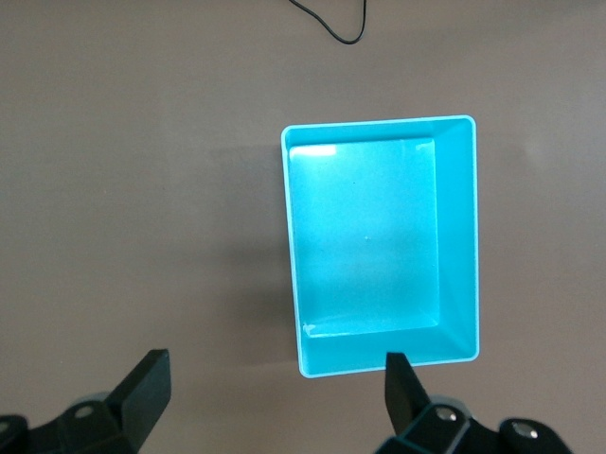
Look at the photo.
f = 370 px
Looking at the image, is the blue box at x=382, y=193 situated on the gripper's left or right?

right

Vertically, in the tool's frame, how far is it from the tool tip's line to the blue box?

67 mm up

